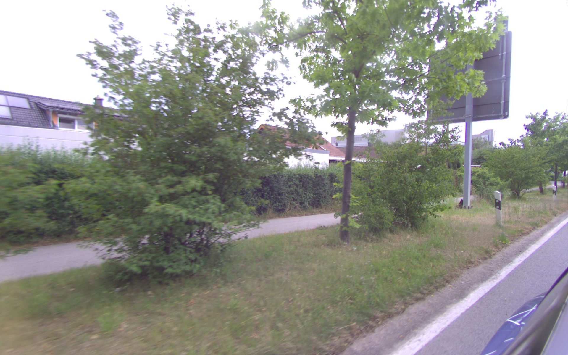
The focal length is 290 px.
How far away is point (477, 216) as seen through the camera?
962cm

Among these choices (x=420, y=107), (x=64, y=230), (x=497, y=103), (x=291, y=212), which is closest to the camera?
(x=420, y=107)

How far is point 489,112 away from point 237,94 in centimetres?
1362

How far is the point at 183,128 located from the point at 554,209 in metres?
14.4

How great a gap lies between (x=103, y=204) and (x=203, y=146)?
59.4 inches

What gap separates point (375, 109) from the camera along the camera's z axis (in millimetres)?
6912

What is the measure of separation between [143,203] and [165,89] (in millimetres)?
1377

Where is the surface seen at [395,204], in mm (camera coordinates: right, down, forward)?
(2878, 743, 7361)

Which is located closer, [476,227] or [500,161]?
[476,227]

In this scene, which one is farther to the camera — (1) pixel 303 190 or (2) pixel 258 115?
(1) pixel 303 190

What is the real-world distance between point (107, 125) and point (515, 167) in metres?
20.7

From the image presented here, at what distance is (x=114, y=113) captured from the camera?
11.9ft

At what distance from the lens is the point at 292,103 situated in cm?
358

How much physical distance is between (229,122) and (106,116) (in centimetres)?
172

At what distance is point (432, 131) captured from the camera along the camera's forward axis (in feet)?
24.3

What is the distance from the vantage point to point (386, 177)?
27.0ft

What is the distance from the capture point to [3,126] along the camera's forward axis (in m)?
6.88

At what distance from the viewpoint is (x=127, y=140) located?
4.50 metres

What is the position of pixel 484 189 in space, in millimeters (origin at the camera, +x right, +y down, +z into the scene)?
(10357, 756, 14863)

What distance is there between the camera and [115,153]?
3897 mm

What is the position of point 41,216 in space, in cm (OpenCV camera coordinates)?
(-246, 42, 303)

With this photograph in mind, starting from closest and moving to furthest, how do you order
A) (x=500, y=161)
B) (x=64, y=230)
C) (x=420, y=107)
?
(x=420, y=107) → (x=64, y=230) → (x=500, y=161)

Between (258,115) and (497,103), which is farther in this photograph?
(497,103)
